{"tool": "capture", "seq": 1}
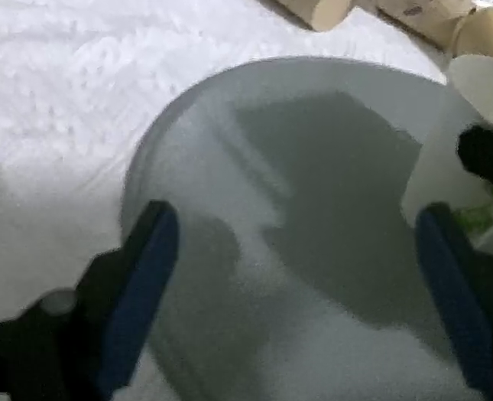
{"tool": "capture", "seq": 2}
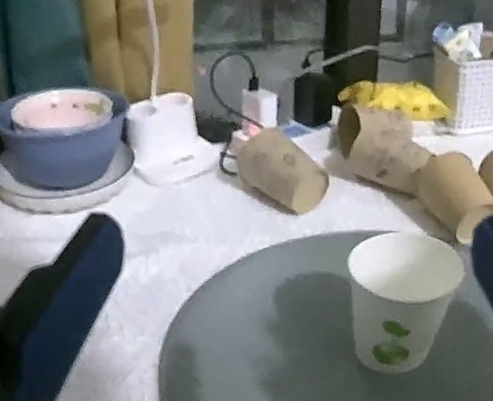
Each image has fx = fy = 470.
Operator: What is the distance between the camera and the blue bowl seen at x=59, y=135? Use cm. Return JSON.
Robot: {"value_cm": 44.6}
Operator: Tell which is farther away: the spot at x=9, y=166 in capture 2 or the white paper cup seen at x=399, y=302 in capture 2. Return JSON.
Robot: {"value": "spot at x=9, y=166 in capture 2"}
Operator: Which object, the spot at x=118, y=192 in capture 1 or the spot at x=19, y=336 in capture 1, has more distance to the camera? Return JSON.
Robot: {"value": "spot at x=118, y=192 in capture 1"}
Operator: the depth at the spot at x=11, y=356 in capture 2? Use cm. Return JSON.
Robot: {"value_cm": 7.7}
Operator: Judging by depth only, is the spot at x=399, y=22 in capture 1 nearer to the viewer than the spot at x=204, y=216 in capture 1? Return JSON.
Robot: {"value": false}
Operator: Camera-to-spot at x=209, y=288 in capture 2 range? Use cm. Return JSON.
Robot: {"value_cm": 39.5}
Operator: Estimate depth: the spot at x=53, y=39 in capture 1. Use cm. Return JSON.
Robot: {"value_cm": 27.0}
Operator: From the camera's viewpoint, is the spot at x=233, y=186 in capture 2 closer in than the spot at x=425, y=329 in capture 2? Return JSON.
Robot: {"value": false}
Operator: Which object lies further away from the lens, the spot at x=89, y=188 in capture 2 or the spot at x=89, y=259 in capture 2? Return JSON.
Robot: {"value": "spot at x=89, y=188 in capture 2"}
